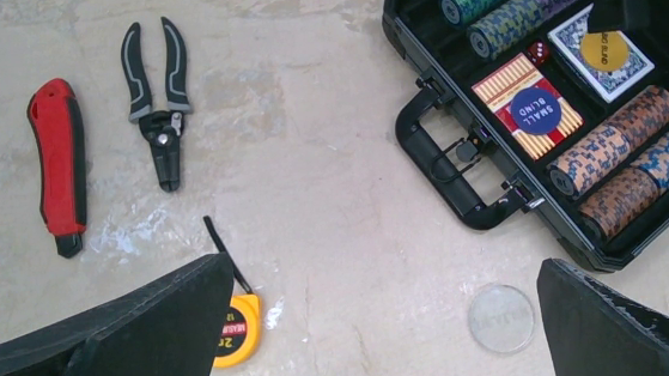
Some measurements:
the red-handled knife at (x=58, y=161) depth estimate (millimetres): 444
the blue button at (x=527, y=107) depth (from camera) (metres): 0.481
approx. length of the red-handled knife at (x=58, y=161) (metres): 0.160
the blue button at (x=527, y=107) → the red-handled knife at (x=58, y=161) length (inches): 16.5
